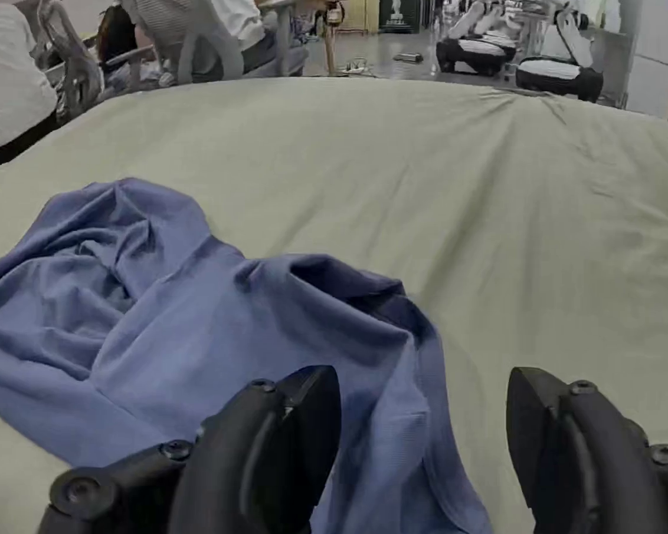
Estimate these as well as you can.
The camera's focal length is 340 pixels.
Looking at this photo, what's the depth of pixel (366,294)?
About 21.8 cm.

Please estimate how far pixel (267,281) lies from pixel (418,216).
About 16.2 cm apart.

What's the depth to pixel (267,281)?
The depth is 20.8 cm.

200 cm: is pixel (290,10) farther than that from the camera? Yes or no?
no

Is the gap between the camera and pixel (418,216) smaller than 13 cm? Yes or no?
no

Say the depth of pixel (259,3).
Close to 102.9 cm.

